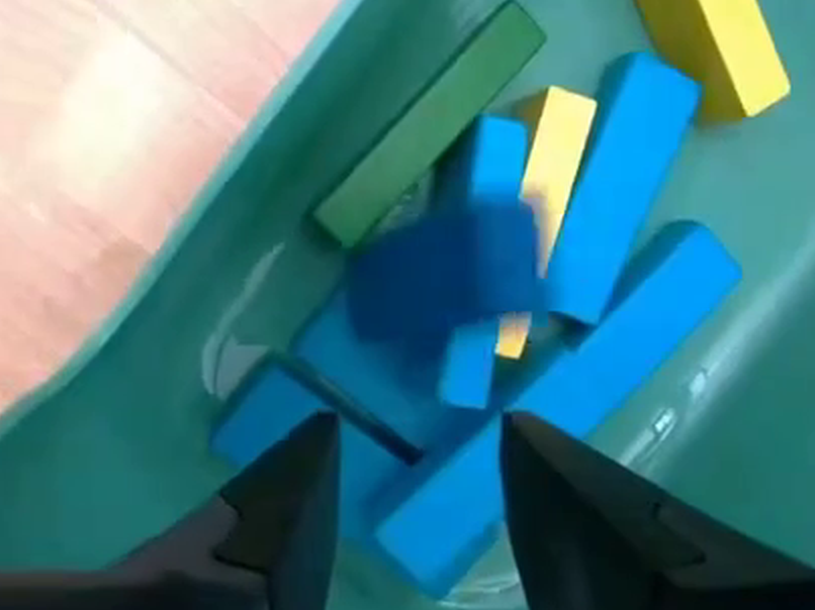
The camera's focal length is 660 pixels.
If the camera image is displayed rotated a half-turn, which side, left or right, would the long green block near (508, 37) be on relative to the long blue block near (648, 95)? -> right
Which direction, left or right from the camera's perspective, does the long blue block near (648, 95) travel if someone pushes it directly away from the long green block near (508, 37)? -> right
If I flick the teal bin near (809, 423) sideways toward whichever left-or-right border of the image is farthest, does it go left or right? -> left
